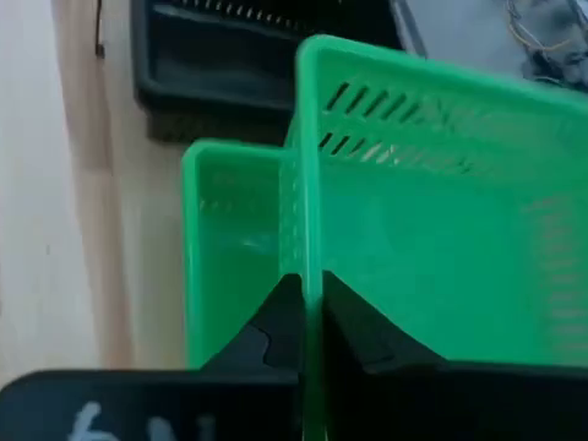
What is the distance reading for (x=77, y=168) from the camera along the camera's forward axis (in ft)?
0.778

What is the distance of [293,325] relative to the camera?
74mm

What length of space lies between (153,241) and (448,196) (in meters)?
0.171

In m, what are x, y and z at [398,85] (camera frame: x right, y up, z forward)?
(0.035, 0.046, 0.138)

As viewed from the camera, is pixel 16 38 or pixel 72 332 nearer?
pixel 72 332

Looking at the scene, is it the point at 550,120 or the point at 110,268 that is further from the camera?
the point at 110,268

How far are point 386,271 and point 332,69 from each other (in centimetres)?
8.7

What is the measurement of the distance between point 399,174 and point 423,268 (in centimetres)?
4.3

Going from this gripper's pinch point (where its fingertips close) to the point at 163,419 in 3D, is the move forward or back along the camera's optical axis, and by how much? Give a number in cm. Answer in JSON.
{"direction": "back", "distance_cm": 7.4}

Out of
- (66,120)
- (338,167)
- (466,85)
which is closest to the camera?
(466,85)

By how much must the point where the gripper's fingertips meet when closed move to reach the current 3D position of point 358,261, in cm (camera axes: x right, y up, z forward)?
(2.5, 0.2, 5.8)

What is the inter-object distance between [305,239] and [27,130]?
0.722 ft

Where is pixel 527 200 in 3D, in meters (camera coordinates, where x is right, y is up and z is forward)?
(0.119, 0.010, 0.213)

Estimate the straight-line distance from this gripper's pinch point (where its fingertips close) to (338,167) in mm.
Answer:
79

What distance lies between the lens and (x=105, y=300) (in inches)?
8.72

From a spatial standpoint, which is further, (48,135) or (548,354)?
(48,135)

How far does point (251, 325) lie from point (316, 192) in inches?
1.62

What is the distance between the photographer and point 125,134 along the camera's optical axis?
0.259 metres

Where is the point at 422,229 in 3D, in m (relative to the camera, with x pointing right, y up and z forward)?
(0.057, -0.004, 0.184)

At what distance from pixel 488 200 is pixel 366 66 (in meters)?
0.110

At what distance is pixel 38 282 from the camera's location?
20.8 centimetres

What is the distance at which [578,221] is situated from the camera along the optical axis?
204mm

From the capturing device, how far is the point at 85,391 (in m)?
0.034

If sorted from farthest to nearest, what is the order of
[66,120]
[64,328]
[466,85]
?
1. [66,120]
2. [64,328]
3. [466,85]

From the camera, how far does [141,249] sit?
24.1cm

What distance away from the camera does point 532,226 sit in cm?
21.1

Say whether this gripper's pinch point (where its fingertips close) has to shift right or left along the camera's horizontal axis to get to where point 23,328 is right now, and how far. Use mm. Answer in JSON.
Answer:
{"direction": "left", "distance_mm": 144}
